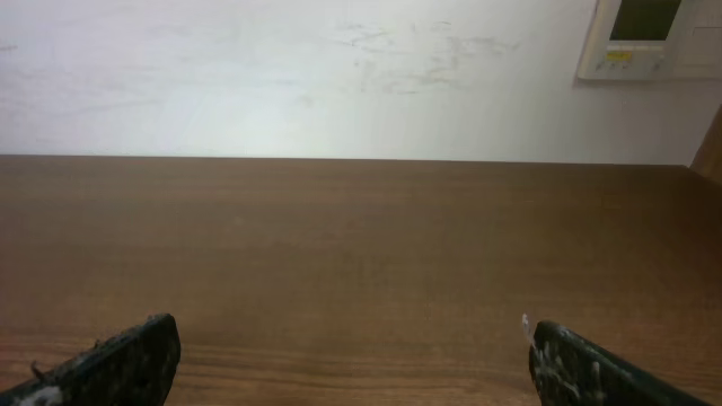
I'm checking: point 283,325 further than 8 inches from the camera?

yes

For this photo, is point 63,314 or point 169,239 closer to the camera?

That would be point 63,314.

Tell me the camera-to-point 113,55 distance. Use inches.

Roughly 21.8 inches.

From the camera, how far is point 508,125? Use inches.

Estimated at 23.6 inches.

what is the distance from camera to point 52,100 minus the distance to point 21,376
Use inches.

I'd say 12.6 inches.

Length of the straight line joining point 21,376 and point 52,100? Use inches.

About 19.7 inches.

